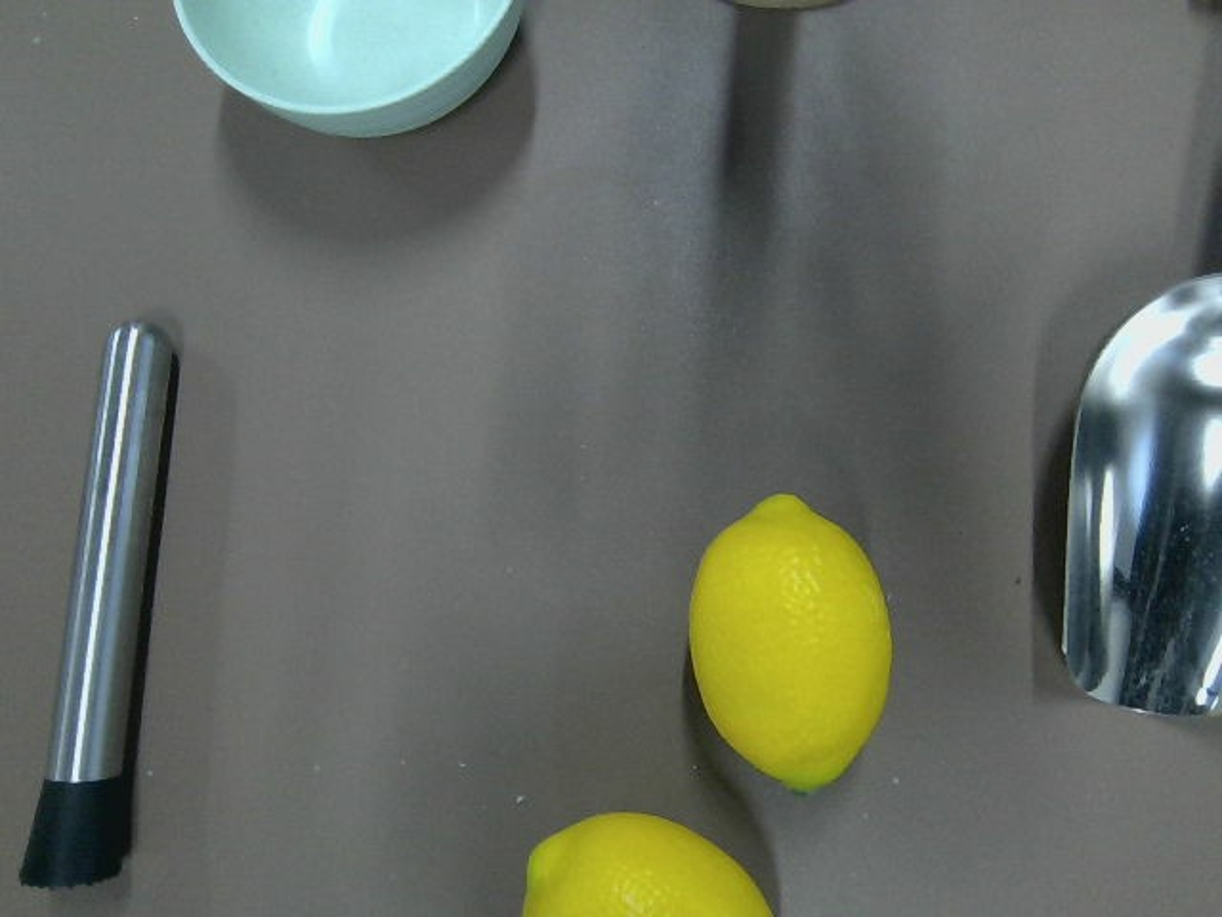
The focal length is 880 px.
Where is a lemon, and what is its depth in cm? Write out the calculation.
Pixel: (787, 625)
Opposite edges: (704, 555), (874, 725)
Size in pixels = √((874 - 704)² + (725 - 555)²) = 240 px
Real size ≈ 7.3 cm
Depth = focal length × real size / size in pixels = 880 × 7.3 / 240 = 26.8 cm
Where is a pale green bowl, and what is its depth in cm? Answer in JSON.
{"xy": [350, 67], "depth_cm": 36.9}
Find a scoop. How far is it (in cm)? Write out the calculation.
Pixel: (1142, 539)
Opposite edges: (1141, 308), (1141, 709)
Size in pixels = 709 - 308 = 401 px
Real size ≈ 13.8 cm
Depth = focal length × real size / size in pixels = 880 × 13.8 / 401 = 30.3 cm
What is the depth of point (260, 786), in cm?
33.2
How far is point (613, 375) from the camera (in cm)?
34.4
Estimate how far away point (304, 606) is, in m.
0.341
